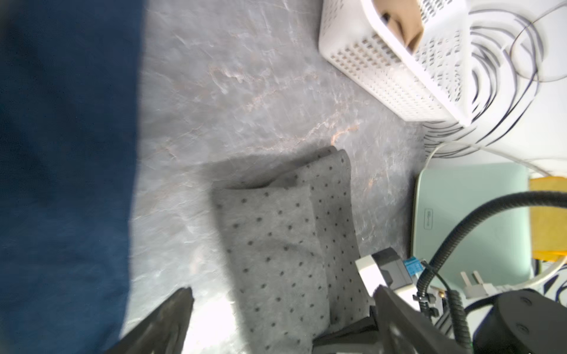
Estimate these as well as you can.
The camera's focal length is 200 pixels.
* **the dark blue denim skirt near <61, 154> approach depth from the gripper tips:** 6.6 cm.
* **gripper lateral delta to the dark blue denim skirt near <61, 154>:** Left 15.2 cm.
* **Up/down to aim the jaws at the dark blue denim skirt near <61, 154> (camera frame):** Up.
